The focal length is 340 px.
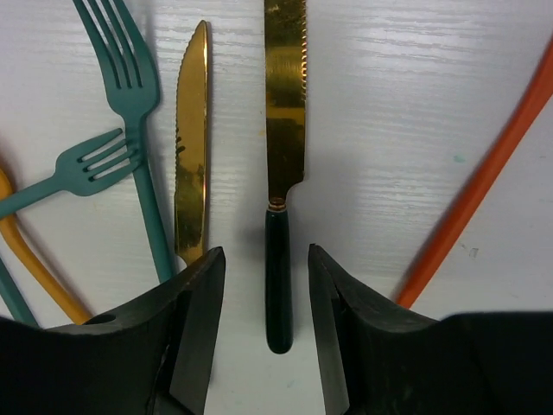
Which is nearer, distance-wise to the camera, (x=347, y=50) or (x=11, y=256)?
(x=347, y=50)

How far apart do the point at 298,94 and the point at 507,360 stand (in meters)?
0.120

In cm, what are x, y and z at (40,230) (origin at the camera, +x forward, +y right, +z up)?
(17.3, -12.2, -1.1)

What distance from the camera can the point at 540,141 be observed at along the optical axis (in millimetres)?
136

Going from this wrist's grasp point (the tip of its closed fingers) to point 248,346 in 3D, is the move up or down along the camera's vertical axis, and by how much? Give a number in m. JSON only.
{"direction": "down", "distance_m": 0.057}

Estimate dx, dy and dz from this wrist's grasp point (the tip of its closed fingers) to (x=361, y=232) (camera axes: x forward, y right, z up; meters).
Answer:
(0.008, 0.044, 0.009)

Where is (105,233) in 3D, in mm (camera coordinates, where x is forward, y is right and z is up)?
(171, -87, -12)

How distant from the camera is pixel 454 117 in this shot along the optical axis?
0.443ft

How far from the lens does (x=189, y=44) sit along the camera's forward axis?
132 mm

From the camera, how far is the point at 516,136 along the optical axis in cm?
13.3

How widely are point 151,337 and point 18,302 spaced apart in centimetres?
17.9

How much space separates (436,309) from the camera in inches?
6.71

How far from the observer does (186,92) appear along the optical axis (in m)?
0.139

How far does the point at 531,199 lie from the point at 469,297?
54 millimetres

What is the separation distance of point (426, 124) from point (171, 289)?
4.49 inches

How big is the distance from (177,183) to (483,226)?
139 mm

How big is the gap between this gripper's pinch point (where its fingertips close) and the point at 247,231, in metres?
0.019

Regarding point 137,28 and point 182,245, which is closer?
point 137,28

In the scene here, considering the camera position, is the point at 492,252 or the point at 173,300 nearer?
the point at 173,300

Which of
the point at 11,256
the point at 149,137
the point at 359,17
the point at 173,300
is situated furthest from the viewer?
the point at 11,256

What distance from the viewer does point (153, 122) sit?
0.479ft

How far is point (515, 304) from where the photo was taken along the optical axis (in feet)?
0.543

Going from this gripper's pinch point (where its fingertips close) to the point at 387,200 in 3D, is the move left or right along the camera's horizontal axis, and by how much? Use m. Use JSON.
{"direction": "right", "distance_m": 0.053}

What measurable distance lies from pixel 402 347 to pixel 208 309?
0.078 m

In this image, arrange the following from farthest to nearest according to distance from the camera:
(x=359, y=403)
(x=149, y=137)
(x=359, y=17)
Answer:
(x=149, y=137)
(x=359, y=17)
(x=359, y=403)

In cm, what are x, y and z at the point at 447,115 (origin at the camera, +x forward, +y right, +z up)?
(13.5, 6.7, 3.8)

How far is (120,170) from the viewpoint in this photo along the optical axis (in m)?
0.152
